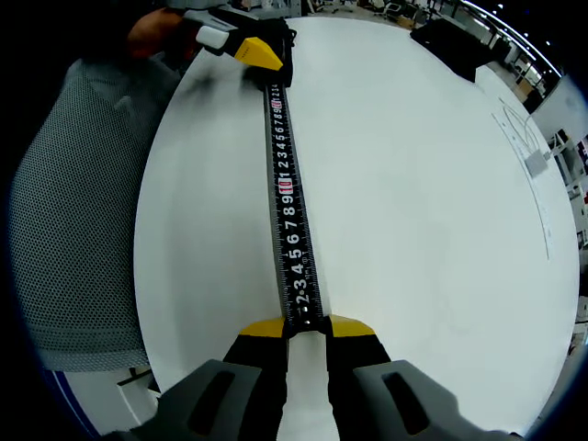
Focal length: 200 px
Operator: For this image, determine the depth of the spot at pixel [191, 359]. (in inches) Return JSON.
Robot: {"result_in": 4.5}
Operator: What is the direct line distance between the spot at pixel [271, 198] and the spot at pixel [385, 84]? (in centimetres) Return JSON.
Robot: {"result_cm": 22.1}
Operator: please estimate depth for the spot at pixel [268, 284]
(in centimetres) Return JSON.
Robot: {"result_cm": 13.2}
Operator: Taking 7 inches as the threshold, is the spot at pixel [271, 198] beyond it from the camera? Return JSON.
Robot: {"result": false}
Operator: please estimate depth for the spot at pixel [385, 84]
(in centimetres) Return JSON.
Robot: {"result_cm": 19.2}
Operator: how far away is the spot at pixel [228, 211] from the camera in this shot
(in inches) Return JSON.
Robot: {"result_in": 5.8}
